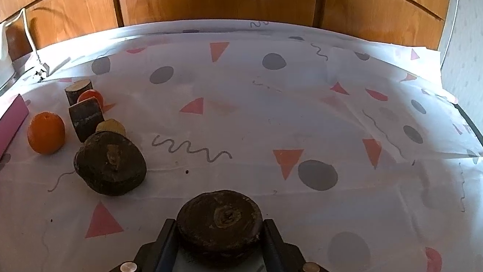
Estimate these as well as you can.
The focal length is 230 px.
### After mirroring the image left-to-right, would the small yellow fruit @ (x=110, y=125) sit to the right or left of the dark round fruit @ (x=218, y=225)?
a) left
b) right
b)

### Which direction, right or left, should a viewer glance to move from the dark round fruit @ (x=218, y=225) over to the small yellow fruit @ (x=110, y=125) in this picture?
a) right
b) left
b)

